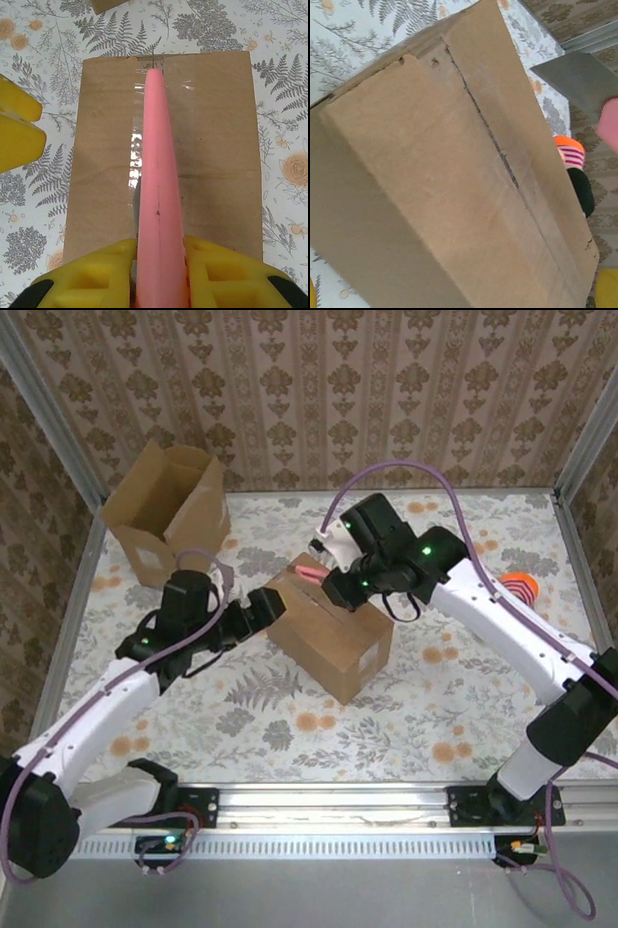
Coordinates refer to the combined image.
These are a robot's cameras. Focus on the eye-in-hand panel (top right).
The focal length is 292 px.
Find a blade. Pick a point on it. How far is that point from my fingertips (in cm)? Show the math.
Where the fingertips would meet: at (452, 286), depth ≈ 9.4 cm
Blade: at (578, 79), depth ≈ 11.2 cm
Forward = object depth − fingertip depth = 11.2 − 9.4 = 1.8 cm
Right of the fingertips ≈ 4.9 cm
Down from the fingertips ≈ -7.3 cm
Total distance = √(forward² + right² + down²) = √(1.8² + 4.9² + (-7.3)²) = 9.0 cm
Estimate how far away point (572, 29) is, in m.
0.74
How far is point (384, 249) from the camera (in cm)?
14.7
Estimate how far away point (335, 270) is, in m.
0.25
